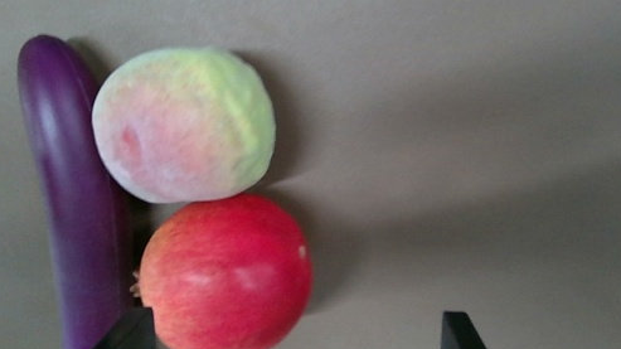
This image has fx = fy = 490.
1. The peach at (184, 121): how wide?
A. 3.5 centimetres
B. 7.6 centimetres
B. 7.6 centimetres
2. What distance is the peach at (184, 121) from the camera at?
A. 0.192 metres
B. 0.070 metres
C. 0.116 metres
A. 0.192 metres
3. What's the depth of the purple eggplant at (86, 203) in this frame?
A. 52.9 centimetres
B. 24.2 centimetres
B. 24.2 centimetres
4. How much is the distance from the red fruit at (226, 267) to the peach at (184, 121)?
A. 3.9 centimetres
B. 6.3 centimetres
B. 6.3 centimetres
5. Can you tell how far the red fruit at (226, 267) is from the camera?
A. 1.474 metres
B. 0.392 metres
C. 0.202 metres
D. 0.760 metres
C. 0.202 metres
